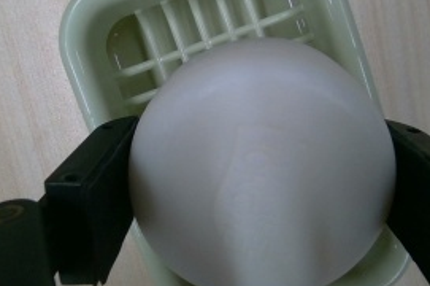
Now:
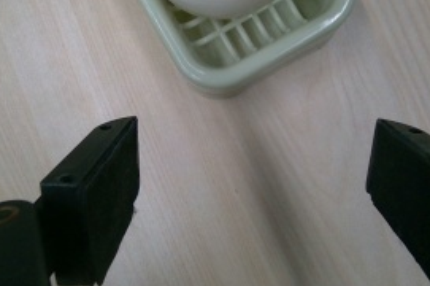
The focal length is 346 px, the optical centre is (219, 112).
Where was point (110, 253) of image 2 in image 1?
on the gripper
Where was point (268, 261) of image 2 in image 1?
out of view
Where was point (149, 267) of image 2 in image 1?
out of view
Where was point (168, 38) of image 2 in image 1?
[159, 281]
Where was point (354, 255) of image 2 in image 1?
out of view
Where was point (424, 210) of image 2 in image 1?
on the gripper
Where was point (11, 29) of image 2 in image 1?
out of view
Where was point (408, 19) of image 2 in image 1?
out of view
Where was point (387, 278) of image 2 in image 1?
out of view
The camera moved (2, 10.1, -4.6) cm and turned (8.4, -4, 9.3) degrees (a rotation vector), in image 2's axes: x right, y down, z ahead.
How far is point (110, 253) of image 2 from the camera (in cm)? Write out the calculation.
In image 1: it moves with the camera, so can't triangulate
Estimated depth ≈ 7.8 cm
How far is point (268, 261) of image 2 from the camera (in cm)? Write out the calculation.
In image 1: out of view, so can't triangulate
Estimated depth ≈ 17.5 cm
